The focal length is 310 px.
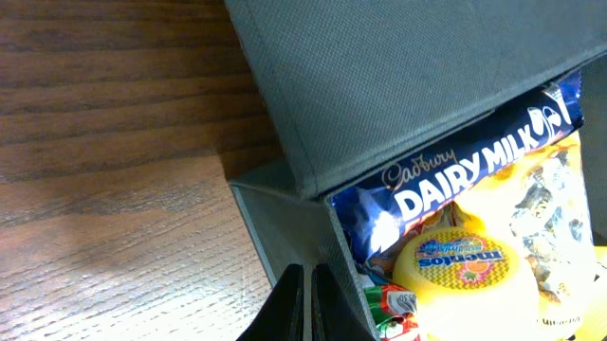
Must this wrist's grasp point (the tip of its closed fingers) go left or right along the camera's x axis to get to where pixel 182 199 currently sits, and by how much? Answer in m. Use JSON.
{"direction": "left", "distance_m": 0.054}

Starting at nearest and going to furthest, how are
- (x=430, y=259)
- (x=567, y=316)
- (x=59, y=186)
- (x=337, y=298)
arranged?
(x=337, y=298)
(x=59, y=186)
(x=430, y=259)
(x=567, y=316)

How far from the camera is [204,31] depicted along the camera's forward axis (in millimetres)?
139

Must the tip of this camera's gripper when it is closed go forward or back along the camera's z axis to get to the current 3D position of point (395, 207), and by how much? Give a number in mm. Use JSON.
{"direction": "forward", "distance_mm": 24}

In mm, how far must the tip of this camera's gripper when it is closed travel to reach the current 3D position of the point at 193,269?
67

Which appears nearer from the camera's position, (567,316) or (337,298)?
(337,298)

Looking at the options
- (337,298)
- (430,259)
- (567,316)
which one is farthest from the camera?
(567,316)

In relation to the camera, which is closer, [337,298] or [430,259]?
[337,298]

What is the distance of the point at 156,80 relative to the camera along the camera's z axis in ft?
0.427

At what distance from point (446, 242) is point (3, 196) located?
0.184m

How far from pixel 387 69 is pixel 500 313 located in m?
0.115

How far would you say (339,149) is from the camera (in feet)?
0.271

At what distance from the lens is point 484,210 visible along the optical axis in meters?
0.163

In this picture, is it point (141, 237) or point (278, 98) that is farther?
point (141, 237)

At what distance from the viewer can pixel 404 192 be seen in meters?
0.122

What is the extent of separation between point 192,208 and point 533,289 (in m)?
0.156

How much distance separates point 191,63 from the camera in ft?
0.448

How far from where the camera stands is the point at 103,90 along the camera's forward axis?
12.1 centimetres

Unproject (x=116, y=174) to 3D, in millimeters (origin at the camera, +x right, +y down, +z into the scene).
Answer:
(-77, 1, 124)

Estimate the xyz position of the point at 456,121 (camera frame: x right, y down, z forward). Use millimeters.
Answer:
(51, -17, 103)

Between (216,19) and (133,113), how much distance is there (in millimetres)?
57

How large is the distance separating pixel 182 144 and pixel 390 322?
0.369 feet

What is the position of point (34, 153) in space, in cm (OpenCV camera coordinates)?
(-9.9, -0.6, 11.2)

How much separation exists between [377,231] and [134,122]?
0.352 feet

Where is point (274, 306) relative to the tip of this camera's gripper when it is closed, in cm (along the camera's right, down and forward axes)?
(-0.6, -0.5, -2.9)

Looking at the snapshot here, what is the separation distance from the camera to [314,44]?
83 mm

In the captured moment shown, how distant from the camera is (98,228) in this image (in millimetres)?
121
